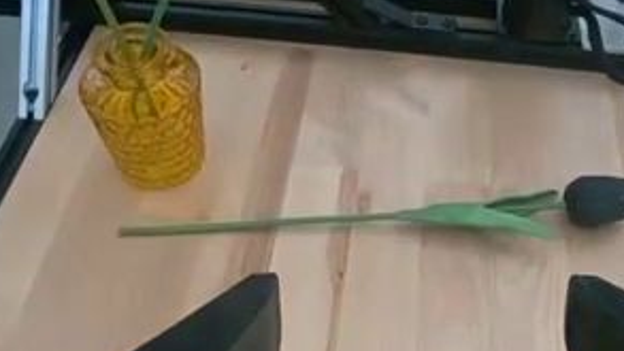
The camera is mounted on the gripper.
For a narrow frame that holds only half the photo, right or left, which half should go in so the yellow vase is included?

Left.

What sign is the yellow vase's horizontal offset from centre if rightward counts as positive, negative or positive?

Negative.

